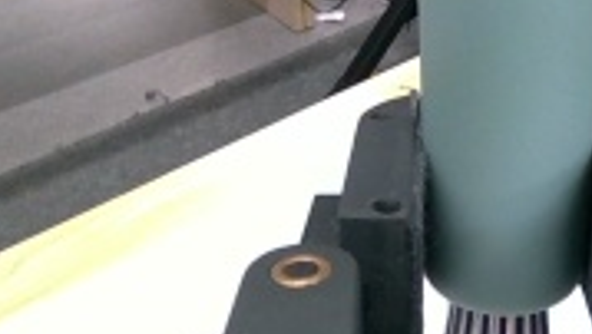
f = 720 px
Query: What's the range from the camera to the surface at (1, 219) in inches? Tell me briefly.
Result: Approximately 57 inches.
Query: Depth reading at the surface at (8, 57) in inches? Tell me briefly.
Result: It's roughly 73 inches from the lens.
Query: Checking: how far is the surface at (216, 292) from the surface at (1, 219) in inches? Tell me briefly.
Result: Best guess: 44 inches.
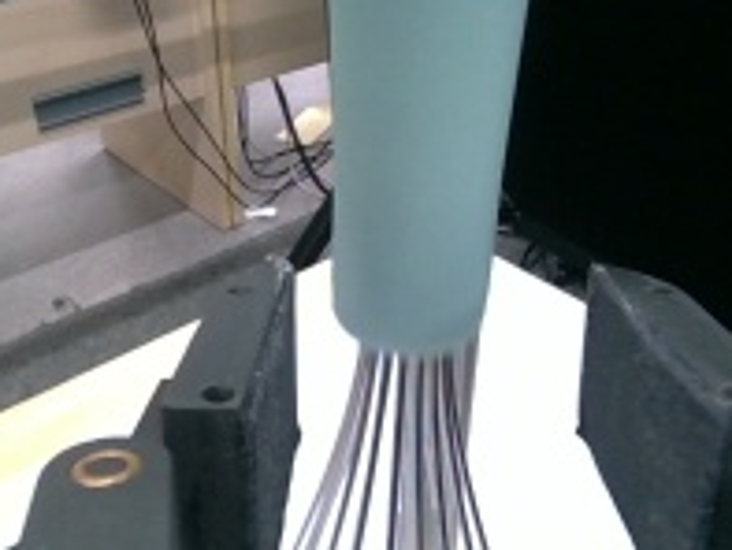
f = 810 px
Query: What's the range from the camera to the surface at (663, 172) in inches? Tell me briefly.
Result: Approximately 39 inches.
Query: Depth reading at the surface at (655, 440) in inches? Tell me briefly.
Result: It's roughly 4 inches from the lens.
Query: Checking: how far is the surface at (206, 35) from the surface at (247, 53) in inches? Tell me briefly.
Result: Best guess: 4 inches.
